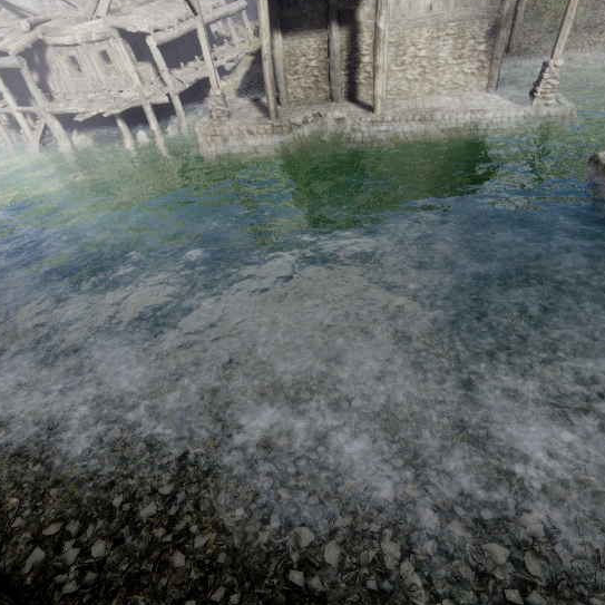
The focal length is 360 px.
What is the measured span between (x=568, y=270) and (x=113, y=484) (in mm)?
10821

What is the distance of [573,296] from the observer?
26.5ft

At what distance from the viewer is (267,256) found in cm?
1111

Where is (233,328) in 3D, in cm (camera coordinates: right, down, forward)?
(-169, 63, 882)

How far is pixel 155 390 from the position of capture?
746 centimetres

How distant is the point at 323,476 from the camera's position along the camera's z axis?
5.48m

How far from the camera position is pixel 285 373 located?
7.40 m

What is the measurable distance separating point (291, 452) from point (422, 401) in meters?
2.53

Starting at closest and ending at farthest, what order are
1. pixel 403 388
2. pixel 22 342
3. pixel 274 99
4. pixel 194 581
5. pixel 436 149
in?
pixel 194 581 < pixel 403 388 < pixel 22 342 < pixel 436 149 < pixel 274 99

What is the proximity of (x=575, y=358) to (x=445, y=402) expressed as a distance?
9.40 feet

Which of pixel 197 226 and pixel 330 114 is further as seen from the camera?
pixel 330 114

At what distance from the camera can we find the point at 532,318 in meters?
7.77

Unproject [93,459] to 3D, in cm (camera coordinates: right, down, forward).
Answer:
(-358, 269, 618)

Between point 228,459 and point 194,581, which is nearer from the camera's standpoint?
point 194,581

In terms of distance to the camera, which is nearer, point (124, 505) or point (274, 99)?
point (124, 505)

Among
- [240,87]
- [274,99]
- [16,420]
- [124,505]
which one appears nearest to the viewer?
[124,505]

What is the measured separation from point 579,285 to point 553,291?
671mm

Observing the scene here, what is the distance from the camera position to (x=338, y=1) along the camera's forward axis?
582 inches

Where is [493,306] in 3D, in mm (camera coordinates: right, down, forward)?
(4430, 103, 8180)

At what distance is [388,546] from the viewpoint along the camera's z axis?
4560 mm

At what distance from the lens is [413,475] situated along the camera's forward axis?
5189mm

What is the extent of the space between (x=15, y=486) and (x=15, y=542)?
1057 millimetres

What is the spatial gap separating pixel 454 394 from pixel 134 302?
864cm
